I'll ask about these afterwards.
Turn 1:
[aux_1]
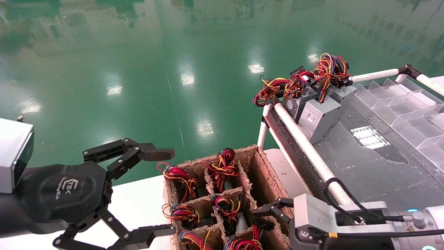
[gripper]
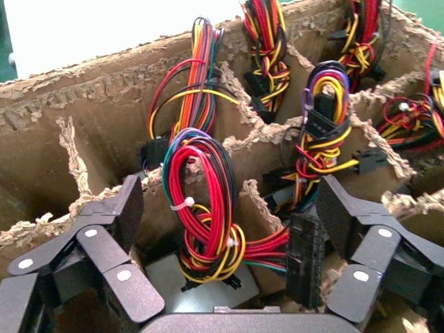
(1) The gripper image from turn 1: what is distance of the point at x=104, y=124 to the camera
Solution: About 10.2in.
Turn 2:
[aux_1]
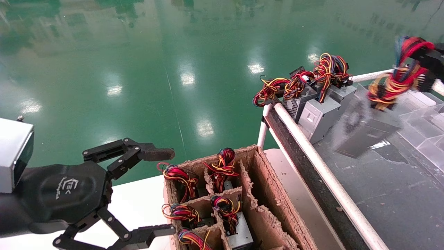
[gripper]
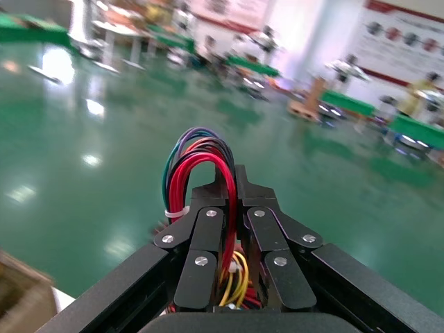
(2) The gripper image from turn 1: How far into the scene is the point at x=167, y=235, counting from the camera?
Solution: About 10.2in.
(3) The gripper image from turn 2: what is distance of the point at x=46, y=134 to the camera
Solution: About 93.1in.
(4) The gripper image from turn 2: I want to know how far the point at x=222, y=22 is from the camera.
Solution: About 199.6in.
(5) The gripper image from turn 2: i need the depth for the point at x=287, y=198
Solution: About 97.8in.
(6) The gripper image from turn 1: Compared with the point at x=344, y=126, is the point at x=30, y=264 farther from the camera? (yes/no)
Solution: No.
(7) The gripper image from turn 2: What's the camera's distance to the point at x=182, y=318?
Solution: About 2.5in.
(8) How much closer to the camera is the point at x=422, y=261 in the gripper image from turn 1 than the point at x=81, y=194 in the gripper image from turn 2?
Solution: 70.4in.
